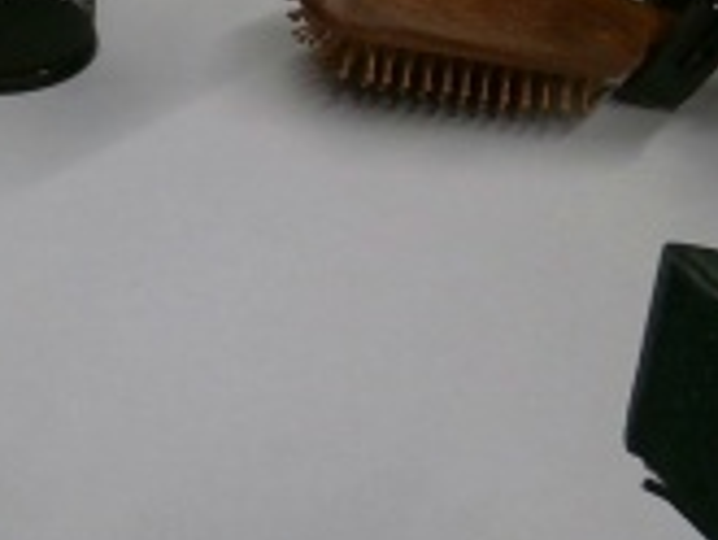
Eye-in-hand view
Give me the range from the camera to point (x=511, y=224). In meters, please.
Answer:
0.326
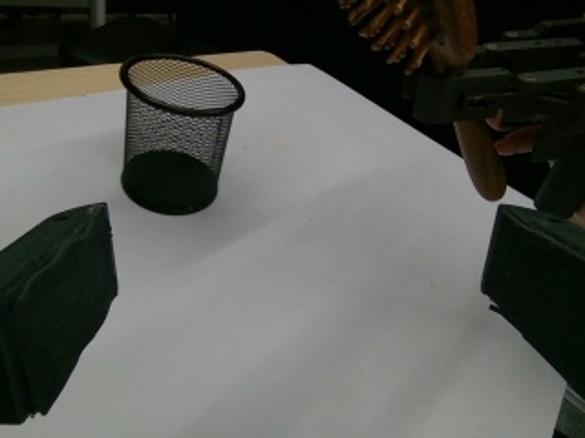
Give me the range from the camera to point (x=242, y=62). In meters, please.
Answer:
0.638
